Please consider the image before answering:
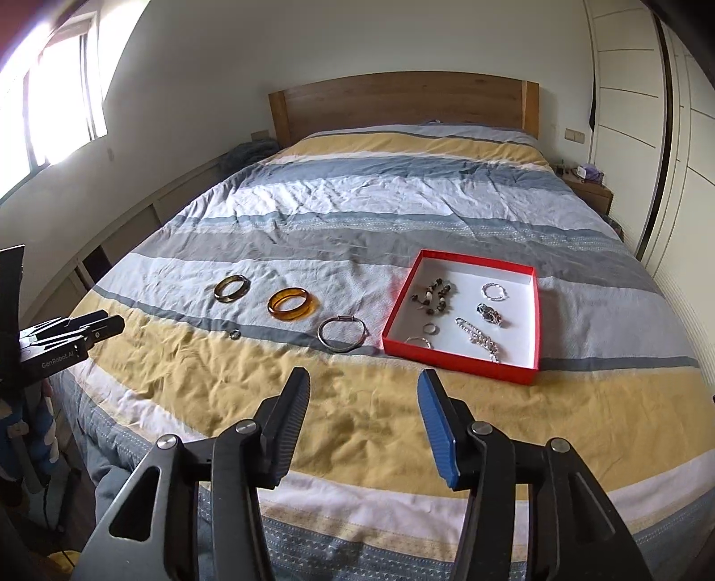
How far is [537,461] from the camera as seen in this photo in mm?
59

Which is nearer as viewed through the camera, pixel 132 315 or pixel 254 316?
pixel 254 316

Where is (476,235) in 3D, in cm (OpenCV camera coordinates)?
(25.2, -15.4, 57.0)

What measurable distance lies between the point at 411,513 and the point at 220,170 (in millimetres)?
2283

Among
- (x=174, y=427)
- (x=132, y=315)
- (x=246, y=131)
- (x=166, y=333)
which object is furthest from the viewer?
(x=246, y=131)

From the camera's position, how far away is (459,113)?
137.0 cm

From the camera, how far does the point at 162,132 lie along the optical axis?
3.738 ft

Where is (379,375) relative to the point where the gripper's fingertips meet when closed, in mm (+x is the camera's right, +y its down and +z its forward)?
(18, 53, 212)

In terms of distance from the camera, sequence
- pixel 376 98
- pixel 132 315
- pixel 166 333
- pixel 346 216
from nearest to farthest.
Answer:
pixel 166 333 → pixel 132 315 → pixel 346 216 → pixel 376 98

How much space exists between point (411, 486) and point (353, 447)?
0.257 ft

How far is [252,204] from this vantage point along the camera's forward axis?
0.897m

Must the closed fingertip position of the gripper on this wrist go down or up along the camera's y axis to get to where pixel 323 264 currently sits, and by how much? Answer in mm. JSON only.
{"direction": "up", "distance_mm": 114}

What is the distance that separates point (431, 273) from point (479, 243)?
0.163 metres

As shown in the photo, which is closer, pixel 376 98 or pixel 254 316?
pixel 254 316

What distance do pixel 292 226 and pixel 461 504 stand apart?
0.699 meters

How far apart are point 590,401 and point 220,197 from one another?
4.394ft

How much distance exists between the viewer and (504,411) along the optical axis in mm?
274

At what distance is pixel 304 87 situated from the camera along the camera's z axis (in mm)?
1454

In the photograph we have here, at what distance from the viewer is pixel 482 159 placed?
1.117 m

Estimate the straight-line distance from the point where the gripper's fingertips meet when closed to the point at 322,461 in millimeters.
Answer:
199

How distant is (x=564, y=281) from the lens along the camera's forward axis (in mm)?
418

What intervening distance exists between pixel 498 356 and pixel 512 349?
2.5cm

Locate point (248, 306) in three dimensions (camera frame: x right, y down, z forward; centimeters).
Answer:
(-20.7, 0.4, 46.5)

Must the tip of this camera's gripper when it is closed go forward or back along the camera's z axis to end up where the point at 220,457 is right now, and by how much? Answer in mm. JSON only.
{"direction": "back", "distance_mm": 70}

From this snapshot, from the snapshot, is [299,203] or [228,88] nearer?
[299,203]

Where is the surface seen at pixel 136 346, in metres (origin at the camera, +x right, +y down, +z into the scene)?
(-0.463, 0.086, 0.416)

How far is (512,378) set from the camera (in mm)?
294
